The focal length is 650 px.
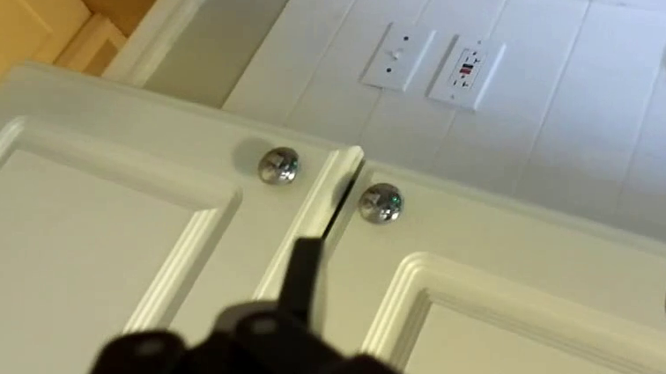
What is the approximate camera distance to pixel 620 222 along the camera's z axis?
0.703 meters

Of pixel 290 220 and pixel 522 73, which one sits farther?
pixel 522 73

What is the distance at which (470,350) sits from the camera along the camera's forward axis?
381 mm

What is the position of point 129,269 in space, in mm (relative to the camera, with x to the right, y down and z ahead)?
(-139, 57, 453)

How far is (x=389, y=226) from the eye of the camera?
1.370 ft

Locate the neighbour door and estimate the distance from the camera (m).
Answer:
[518,346], 0.375 m

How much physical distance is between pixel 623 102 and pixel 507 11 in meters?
0.212

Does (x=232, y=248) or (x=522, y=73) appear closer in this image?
(x=232, y=248)

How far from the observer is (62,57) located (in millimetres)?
3509

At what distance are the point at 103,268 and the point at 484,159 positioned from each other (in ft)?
1.555

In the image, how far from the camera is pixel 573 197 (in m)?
0.729

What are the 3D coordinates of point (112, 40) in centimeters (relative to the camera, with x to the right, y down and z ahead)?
(-121.4, -81.5, 367.9)

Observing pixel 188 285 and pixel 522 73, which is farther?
pixel 522 73

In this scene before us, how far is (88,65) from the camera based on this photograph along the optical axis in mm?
3606

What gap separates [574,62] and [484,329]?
1.791 feet

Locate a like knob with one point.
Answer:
(380, 203)

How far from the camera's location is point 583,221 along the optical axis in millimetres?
401

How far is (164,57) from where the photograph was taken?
3.393 feet

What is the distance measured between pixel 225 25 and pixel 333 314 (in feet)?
2.409
